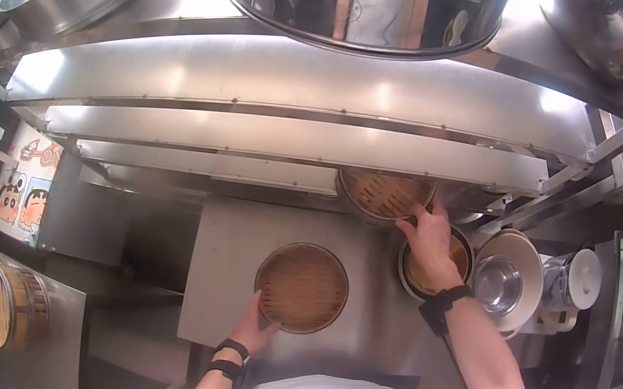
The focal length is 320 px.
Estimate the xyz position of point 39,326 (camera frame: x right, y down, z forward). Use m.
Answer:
(-0.635, 0.330, 0.491)

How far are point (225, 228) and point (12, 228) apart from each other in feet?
2.790

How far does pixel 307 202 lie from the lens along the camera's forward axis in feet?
2.872

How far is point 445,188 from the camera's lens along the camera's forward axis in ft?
2.269

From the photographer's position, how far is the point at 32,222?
2.517 feet

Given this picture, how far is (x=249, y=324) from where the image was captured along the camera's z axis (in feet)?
1.948

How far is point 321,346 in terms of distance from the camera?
1.181 metres

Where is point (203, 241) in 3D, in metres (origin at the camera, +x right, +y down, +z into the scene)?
(-0.285, 0.128, 0.800)

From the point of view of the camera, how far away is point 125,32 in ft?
2.376

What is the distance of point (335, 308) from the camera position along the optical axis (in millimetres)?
728

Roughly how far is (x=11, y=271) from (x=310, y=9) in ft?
2.750

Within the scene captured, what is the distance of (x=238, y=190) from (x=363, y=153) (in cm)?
42.1

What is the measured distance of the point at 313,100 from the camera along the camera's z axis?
1.301ft

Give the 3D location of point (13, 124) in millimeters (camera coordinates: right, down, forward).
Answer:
(-1236, -275, 853)

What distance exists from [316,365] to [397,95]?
1209mm

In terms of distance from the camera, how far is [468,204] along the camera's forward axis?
72.4cm
